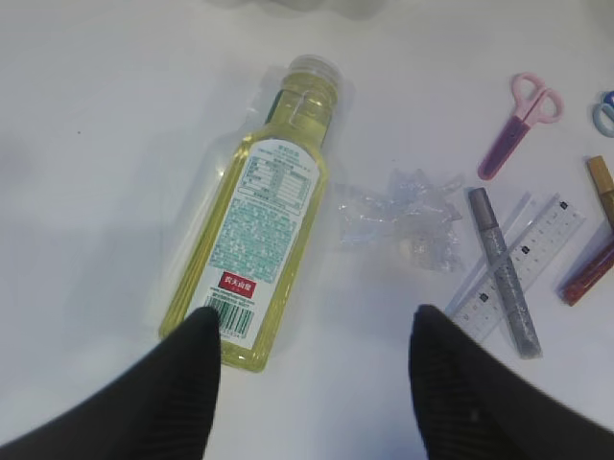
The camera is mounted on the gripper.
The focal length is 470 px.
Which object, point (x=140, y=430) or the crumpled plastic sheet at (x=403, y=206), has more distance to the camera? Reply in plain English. Probably the crumpled plastic sheet at (x=403, y=206).
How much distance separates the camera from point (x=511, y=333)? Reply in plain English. Close to 34.6cm.
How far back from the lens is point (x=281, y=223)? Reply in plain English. I'd estimate 26.1cm.
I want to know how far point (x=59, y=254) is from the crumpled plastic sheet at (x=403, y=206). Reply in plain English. Just about 23.4cm.
